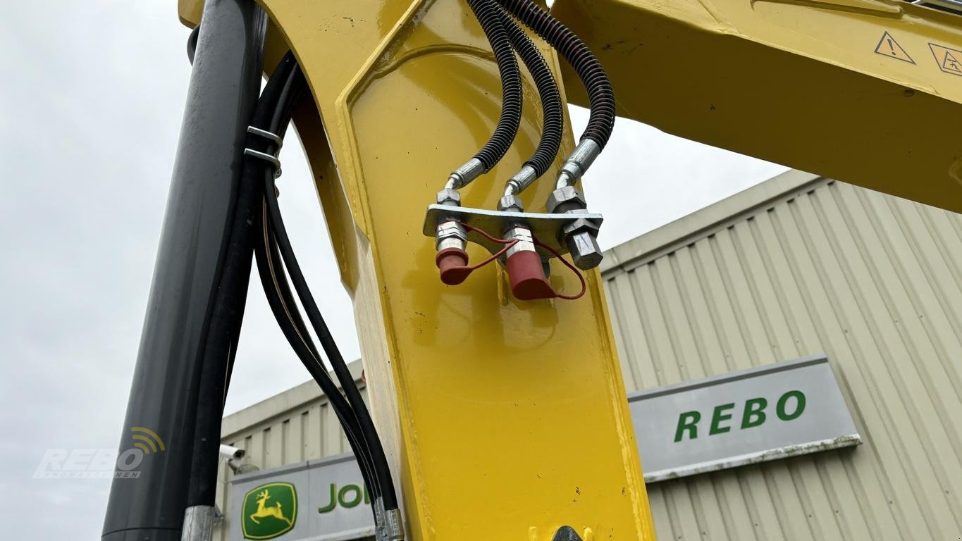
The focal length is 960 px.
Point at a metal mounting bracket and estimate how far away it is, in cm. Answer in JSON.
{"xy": [505, 222], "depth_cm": 124.7}
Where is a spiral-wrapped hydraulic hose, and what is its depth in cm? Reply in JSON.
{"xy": [543, 94], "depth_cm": 143.8}
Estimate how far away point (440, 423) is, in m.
1.21
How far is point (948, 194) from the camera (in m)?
2.01
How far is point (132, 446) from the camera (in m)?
1.22
